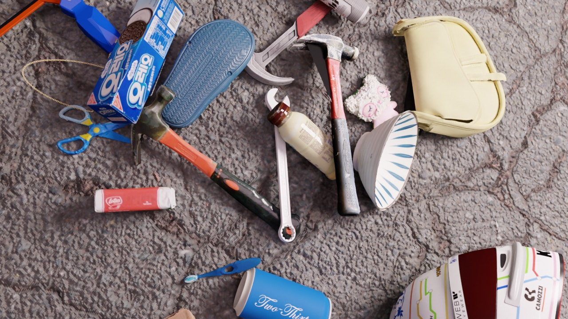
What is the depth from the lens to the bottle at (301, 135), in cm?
70.3
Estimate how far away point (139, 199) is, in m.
0.624
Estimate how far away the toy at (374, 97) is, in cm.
76.3
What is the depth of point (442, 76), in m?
0.719
